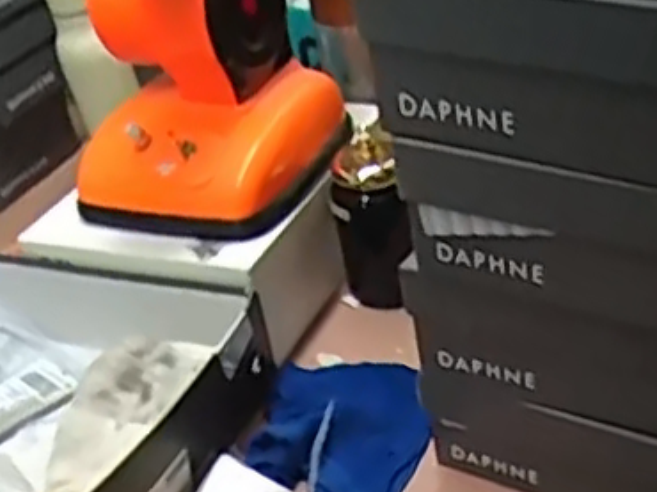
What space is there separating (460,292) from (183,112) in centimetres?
34.6

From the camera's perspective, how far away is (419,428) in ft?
2.531

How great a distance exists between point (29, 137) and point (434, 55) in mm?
747

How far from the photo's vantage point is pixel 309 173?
0.950m

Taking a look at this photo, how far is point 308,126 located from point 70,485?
15.42 inches

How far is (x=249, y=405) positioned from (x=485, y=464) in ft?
0.681

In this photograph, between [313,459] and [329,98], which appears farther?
[329,98]

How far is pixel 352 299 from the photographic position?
96.5 centimetres

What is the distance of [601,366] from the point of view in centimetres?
61.2

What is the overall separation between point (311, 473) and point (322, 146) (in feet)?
1.137

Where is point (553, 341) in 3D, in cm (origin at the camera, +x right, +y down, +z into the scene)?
(14.0, 5.9, 62.4)

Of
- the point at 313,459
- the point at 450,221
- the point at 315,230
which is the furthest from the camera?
the point at 315,230

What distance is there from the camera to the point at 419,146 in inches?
23.39

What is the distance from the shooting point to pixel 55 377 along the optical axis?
3.014ft

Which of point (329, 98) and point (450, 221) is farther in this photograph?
point (329, 98)

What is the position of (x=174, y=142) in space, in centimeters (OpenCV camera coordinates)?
(-12.1, -8.1, 88.8)

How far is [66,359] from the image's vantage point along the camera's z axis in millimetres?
936

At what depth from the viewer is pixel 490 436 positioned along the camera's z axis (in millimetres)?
718

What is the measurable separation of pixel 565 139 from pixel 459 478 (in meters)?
0.324

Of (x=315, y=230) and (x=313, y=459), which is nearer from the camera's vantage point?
(x=313, y=459)

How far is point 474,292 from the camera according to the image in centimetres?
63.6

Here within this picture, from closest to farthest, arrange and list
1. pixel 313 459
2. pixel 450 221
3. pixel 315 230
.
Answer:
pixel 450 221 < pixel 313 459 < pixel 315 230

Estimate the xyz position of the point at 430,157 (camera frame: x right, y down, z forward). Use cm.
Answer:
(5.9, -5.0, 59.3)
